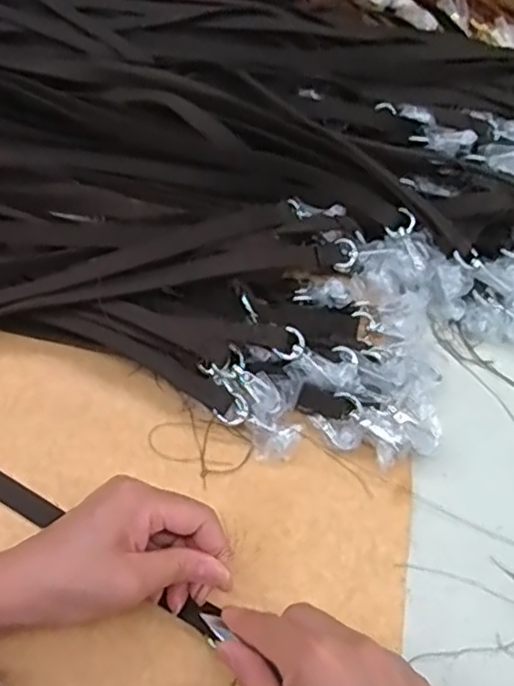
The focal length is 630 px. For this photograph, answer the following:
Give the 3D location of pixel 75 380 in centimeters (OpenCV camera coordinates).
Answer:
(-12.7, 2.7, 42.9)

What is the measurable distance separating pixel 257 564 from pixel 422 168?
34.5cm

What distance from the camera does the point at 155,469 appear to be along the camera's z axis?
1.294ft

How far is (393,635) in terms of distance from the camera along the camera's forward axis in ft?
1.15

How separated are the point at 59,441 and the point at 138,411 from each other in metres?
0.06

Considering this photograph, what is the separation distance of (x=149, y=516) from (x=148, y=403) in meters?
0.12

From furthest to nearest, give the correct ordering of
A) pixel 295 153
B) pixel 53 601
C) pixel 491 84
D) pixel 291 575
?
1. pixel 491 84
2. pixel 295 153
3. pixel 291 575
4. pixel 53 601

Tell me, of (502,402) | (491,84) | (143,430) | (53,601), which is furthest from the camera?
(491,84)

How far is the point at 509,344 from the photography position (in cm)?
49.4

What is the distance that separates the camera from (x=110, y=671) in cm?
31.7

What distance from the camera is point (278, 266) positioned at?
0.48 metres

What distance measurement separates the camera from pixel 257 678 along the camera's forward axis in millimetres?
289

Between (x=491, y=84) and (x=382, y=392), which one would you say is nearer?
(x=382, y=392)

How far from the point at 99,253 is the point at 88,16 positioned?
0.35 meters

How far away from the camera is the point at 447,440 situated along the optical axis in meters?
0.43

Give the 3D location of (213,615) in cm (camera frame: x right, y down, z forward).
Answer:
(-2.5, 15.1, 33.4)

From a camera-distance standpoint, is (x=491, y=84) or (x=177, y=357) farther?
(x=491, y=84)

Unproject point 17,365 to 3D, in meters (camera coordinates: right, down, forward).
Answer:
(-0.167, 0.017, 0.428)

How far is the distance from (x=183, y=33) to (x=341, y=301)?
349 millimetres

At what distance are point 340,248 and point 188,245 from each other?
0.416 ft

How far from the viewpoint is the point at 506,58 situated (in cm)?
65.3

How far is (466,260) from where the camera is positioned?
49.7 cm
